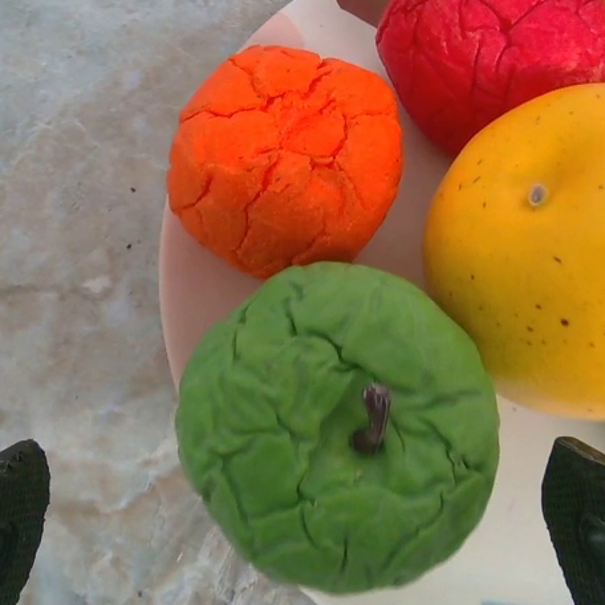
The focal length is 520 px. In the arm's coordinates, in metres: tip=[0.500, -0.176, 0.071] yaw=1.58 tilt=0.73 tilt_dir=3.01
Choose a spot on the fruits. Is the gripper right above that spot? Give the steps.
Fruits: pixel (332, 484)
Going straight down, the gripper lands at: (296, 468)
Offset right in the image ≈ 0.006 m
Offset up in the image ≈ -0.003 m
Image right, in the arm's axes = (cos(yaw), sin(yaw)) = (cos(1.58), sin(1.58)) = (-0.009, 1.000)
Image up, in the arm's axes = (-sin(yaw), cos(yaw)) = (-1.000, -0.009)
Move = offset right * image right + offset up * image up = 0.006 * (-0.009, 1.000) + (-0.003) * (-1.000, -0.009) = (0.003, 0.006) m
Goal = tip + move = (0.500, -0.176) + (0.003, 0.006) = (0.503, -0.170) m
Distance to move = sqrt(0.003^2 + 0.006^2) = 0.007 m
Lined up (within 0.02 m)? 0.007 < 0.02, so yes
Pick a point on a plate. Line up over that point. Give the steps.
Plate: pixel (199, 300)
Going straight down, the gripper lands at: (296, 468)
Offset right in the image ≈ -0.023 m
Offset up in the image ≈ 0.043 m
Image right, in the arm's axes = (cos(yaw), sin(yaw)) = (cos(1.58), sin(1.58)) = (-0.009, 1.000)
Image up, in the arm's axes = (-sin(yaw), cos(yaw)) = (-1.000, -0.009)
Move = offset right * image right + offset up * image up = -0.023 * (-0.009, 1.000) + 0.043 * (-1.000, -0.009) = (-0.043, -0.023) m
Goal = tip + move = (0.500, -0.176) + (-0.043, -0.023) = (0.457, -0.199) m
Distance to move = sqrt((-0.043)^2 + (-0.023)^2) = 0.049 m
Lined up to begin with (within 0.02 m)? 0.049 >= 0.02, so no
